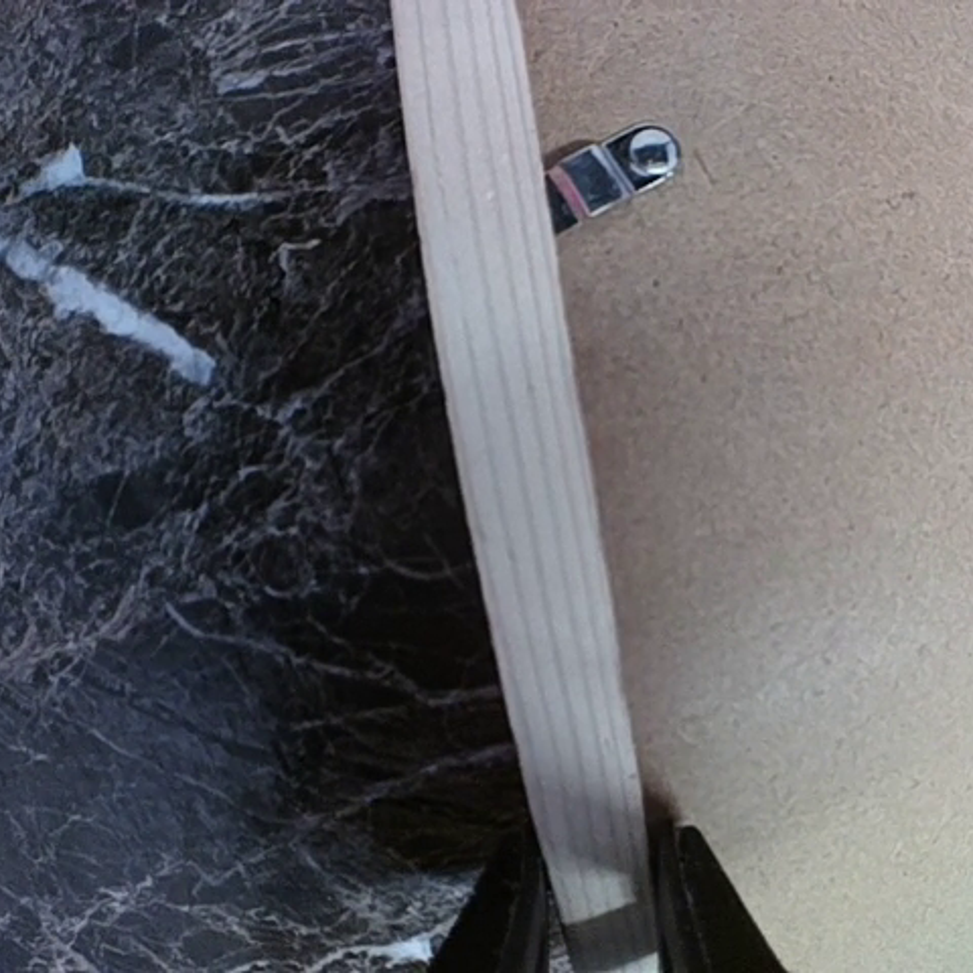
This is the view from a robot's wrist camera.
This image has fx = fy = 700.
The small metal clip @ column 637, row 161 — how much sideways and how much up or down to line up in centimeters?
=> right 0.4 cm, then up 9.2 cm
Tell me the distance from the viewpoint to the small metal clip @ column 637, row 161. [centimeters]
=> roughly 8.7 cm
